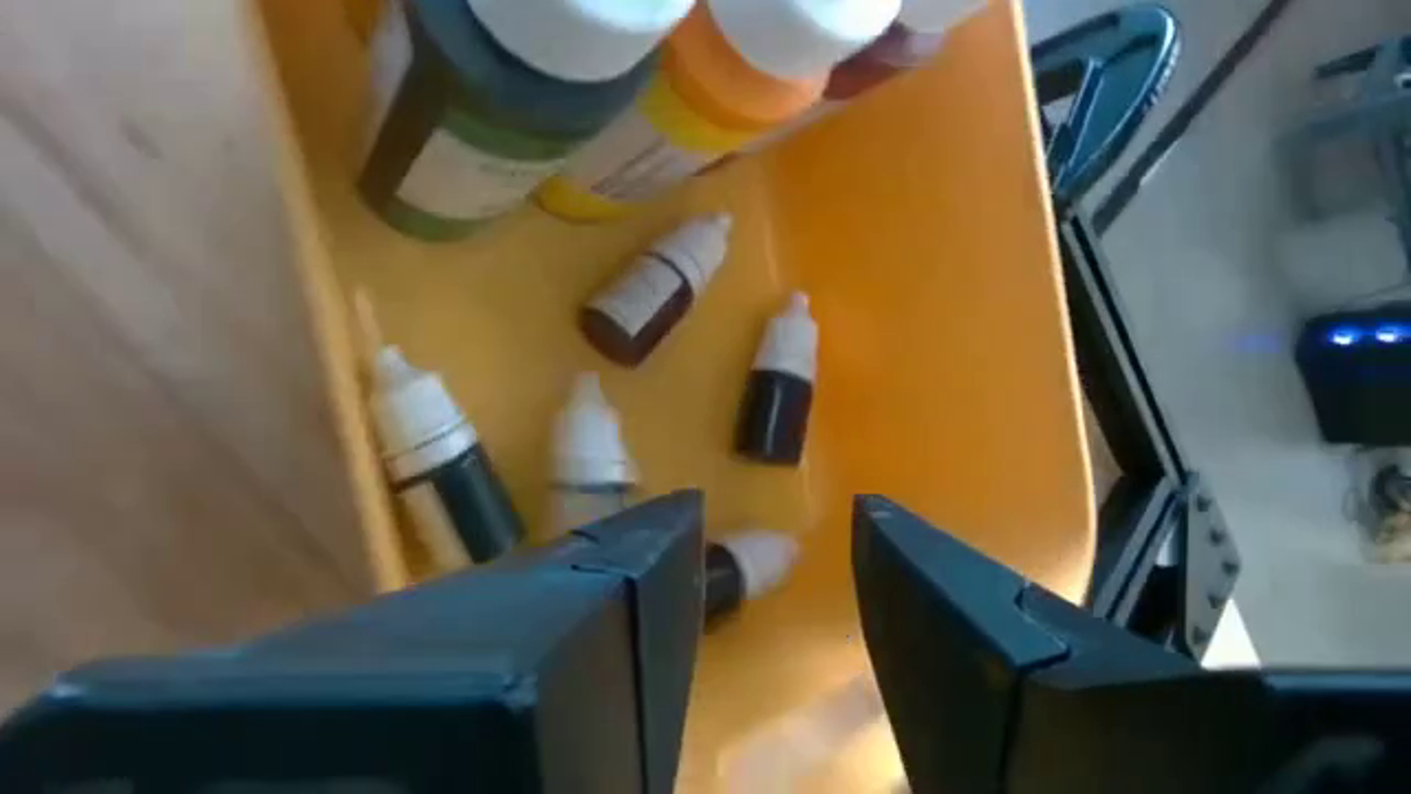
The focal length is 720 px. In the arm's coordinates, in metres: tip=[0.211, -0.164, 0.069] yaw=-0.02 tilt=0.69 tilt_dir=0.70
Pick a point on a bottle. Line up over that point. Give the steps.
Bottle: at (633, 312)
Going straight down, the gripper lands at: (608, 494)
Gap right in the picture ≈ 0.005 m
Gap up in the picture ≈ 0.044 m
Picture right, in the arm's axes = (cos(yaw), sin(yaw)) = (cos(-0.02), sin(-0.02)) = (1.000, -0.020)
Picture up, in the arm's axes = (-sin(yaw), cos(yaw)) = (0.020, 1.000)
Move = gap right × picture right + gap up × picture up = 0.005 × (1.000, -0.020) + 0.044 × (0.020, 1.000) = (0.006, 0.044) m
Target = tip + move = (0.211, -0.164) + (0.006, 0.044) = (0.217, -0.120) m
Length of the move = √(0.006² + 0.044²) = 0.044 m
Lined up before the move (within 0.02 m)? 0.044 ≥ 0.02, so no
